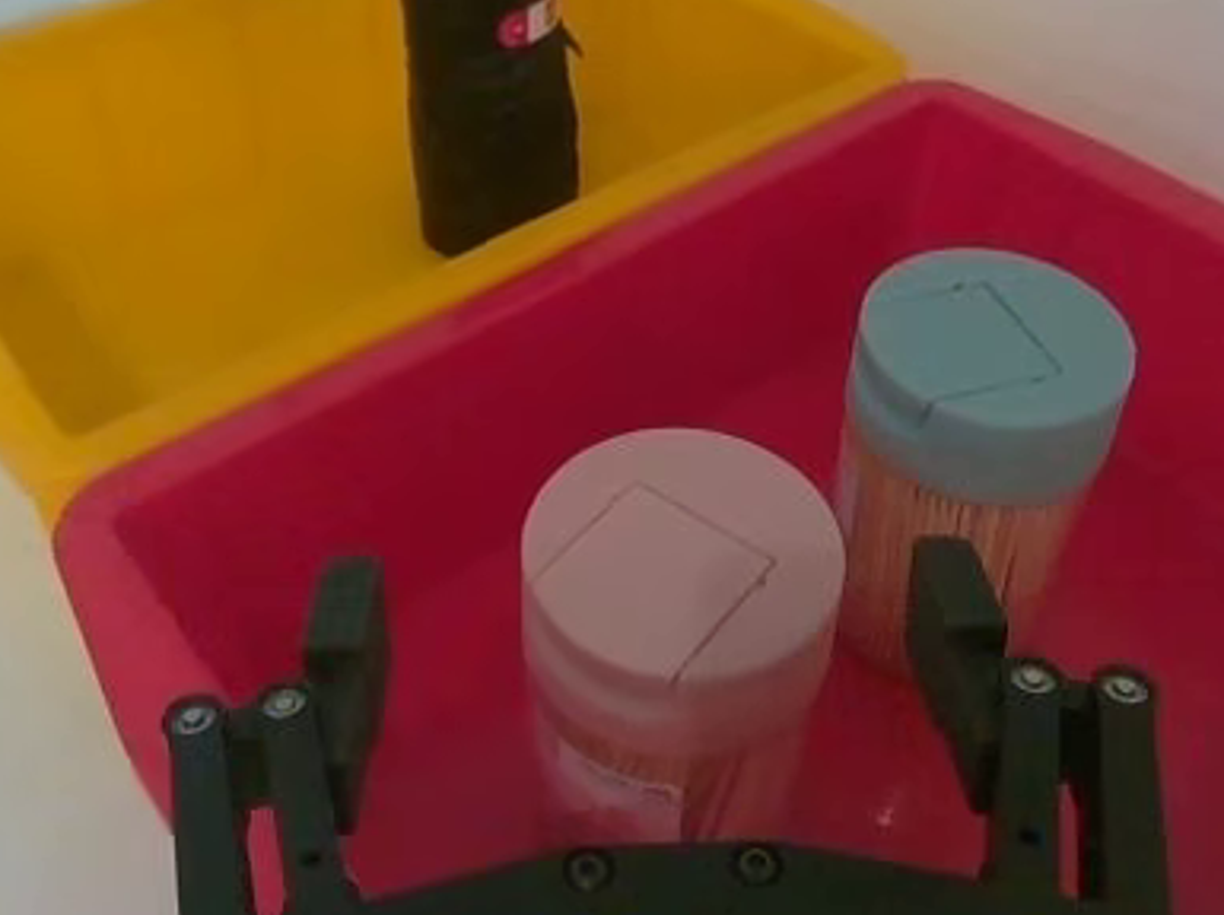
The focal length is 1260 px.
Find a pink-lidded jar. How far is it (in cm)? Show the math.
Pixel: (681, 617)
Edges: (522, 635), (834, 635)
Apparent span = 834 - 522 = 312 px
Physical span: about 4.7 cm
Depth = focal length * physical span / apparent span = 1260 * 4.7 / 312 = 19.0 cm
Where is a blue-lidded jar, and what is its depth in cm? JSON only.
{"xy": [987, 420], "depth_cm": 21.6}
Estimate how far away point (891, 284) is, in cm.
24.3
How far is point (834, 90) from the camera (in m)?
0.325
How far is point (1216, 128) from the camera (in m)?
0.348
